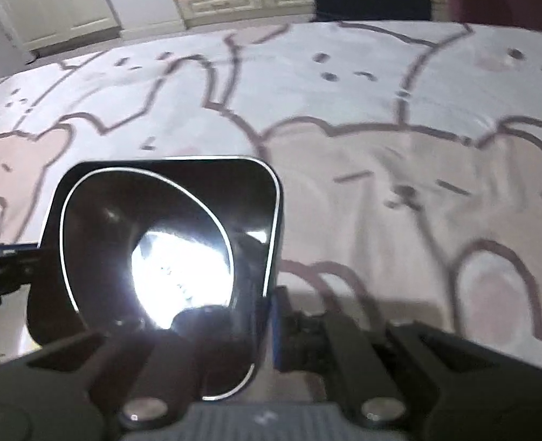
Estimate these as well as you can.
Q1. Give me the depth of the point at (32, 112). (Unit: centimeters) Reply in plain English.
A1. The camera sees the point at (32, 112) at a depth of 60.8 centimetres.

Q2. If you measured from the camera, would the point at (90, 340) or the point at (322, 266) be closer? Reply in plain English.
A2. When the point at (90, 340) and the point at (322, 266) are compared by distance to the camera, the closer is the point at (90, 340).

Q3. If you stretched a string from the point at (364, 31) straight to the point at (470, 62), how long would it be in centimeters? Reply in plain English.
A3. A string stretched from the point at (364, 31) to the point at (470, 62) would measure 16.4 centimetres.

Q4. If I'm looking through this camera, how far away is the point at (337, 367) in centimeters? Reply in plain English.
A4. The distance from the camera to the point at (337, 367) is 7.3 centimetres.

